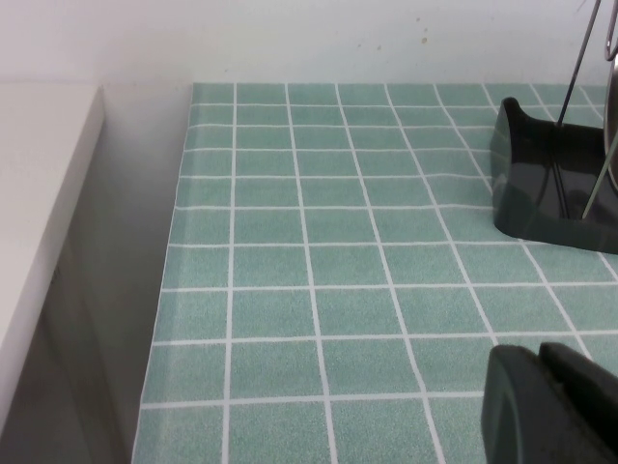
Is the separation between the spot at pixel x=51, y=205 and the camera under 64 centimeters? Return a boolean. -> true
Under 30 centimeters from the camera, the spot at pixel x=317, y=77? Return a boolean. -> false
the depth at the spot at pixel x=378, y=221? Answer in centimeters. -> 44.7 centimeters
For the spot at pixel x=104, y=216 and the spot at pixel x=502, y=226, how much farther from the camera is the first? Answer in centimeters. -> 24.9 centimeters
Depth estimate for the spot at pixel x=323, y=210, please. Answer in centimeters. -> 45.5 centimeters
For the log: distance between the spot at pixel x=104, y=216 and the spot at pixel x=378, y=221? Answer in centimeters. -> 38.5 centimeters
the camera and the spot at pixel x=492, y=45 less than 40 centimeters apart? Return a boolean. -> false
